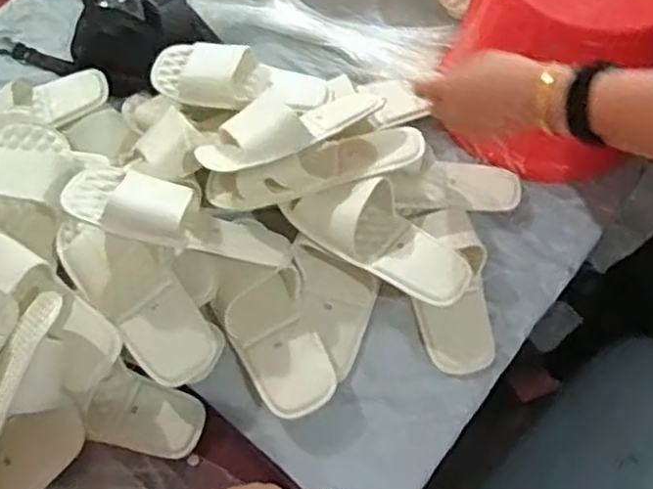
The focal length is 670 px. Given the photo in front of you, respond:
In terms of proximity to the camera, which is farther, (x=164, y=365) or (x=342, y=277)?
(x=342, y=277)

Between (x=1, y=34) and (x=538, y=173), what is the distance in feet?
2.748

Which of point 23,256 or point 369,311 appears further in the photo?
point 369,311

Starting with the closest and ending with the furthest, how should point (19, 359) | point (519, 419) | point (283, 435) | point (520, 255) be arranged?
point (19, 359), point (283, 435), point (520, 255), point (519, 419)

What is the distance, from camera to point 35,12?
1.053 metres

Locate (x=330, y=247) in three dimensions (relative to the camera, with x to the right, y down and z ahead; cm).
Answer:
(0.4, 0.4, 81.2)

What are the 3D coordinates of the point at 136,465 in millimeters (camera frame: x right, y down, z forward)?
(-214, 248, 751)

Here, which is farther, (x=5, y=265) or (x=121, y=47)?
(x=121, y=47)

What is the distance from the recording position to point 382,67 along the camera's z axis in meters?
1.021

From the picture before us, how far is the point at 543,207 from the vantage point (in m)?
0.906

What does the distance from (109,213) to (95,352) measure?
0.155m

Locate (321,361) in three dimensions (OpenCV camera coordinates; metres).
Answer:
(-0.006, 0.134, 0.778)

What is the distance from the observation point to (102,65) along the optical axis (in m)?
0.979

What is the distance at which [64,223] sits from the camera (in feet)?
2.653

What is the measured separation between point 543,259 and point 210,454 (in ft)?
1.575

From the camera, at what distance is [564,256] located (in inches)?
34.77

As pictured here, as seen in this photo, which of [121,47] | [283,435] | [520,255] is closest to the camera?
[283,435]

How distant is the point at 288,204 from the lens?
83.5 centimetres

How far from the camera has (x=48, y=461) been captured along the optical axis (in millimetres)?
721

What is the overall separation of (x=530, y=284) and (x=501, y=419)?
45.5 cm

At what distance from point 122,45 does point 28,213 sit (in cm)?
30.4

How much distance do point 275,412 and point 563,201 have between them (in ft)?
1.539

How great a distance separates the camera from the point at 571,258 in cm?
88.2
